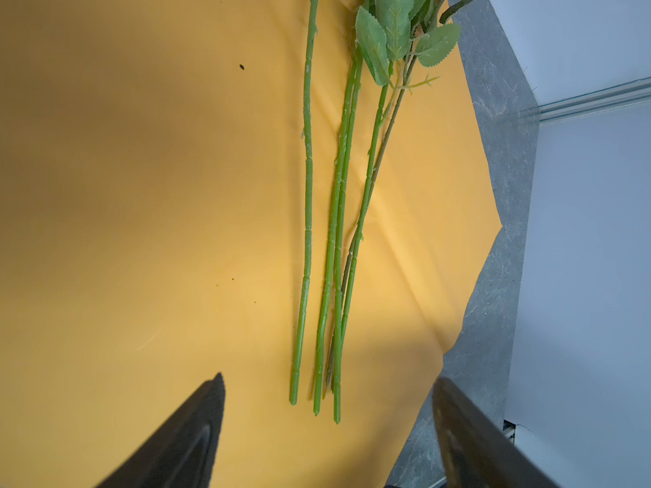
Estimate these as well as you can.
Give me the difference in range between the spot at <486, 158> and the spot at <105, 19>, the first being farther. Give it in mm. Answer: 325
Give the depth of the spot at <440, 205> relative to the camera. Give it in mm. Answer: 373
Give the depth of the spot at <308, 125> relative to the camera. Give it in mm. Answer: 221
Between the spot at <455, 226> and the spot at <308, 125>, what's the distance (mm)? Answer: 285
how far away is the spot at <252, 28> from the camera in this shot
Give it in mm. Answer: 192
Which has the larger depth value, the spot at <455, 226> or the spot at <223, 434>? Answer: spot at <455, 226>
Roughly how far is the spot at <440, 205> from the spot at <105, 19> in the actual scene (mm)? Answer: 362
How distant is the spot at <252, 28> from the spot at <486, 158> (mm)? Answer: 424
